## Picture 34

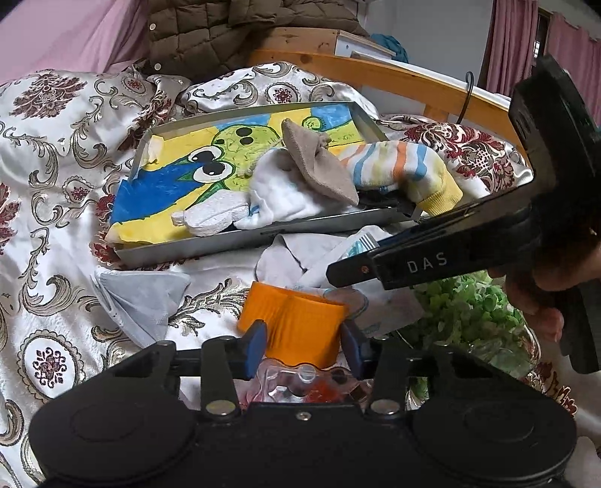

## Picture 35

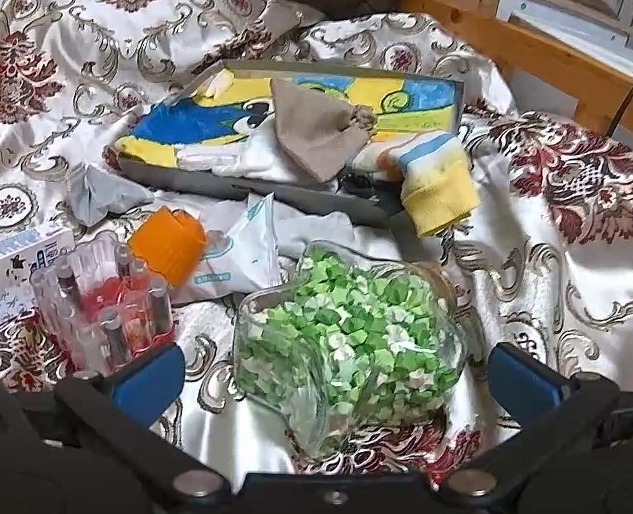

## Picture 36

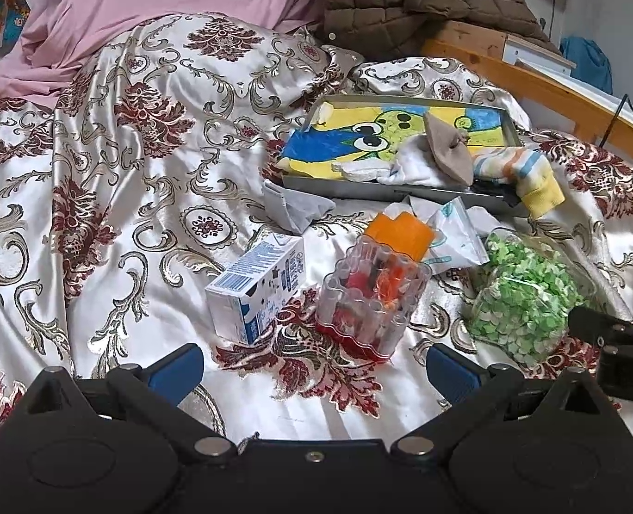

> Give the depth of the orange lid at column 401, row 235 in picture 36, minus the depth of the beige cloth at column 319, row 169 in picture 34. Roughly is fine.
44 millimetres
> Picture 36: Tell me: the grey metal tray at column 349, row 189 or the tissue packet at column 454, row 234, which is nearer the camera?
The tissue packet
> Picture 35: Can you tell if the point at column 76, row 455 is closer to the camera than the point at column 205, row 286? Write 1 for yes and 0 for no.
1
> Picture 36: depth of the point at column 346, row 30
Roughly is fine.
Roughly 810 millimetres
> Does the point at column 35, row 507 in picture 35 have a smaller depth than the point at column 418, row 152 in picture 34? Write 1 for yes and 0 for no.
1
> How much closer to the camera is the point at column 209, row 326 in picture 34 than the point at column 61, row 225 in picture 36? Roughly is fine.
66 millimetres
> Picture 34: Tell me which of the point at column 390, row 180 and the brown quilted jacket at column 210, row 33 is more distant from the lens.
The brown quilted jacket at column 210, row 33
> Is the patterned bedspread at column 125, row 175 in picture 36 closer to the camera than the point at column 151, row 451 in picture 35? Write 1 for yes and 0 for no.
0
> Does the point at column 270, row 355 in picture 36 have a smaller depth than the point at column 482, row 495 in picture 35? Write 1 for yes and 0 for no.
0
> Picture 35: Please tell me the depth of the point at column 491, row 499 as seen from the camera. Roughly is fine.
Roughly 55 millimetres
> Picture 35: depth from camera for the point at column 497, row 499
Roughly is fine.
Roughly 54 millimetres
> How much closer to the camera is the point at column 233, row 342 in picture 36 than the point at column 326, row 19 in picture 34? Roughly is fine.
285 millimetres
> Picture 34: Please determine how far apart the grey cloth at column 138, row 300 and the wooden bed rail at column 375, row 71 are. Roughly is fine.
Roughly 559 millimetres
